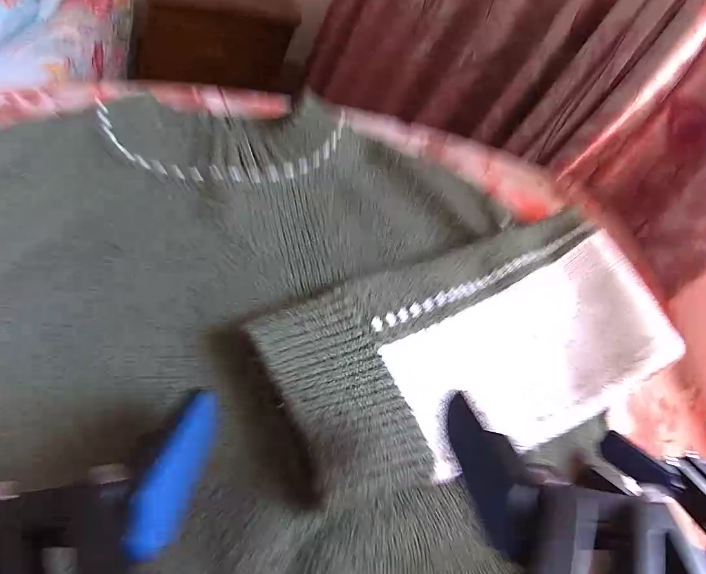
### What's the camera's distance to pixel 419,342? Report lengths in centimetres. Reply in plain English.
Roughly 16.8cm from the viewpoint.

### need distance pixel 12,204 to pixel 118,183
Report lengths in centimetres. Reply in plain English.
Estimated: 5.4cm.

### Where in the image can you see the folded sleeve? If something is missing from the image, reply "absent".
492,348

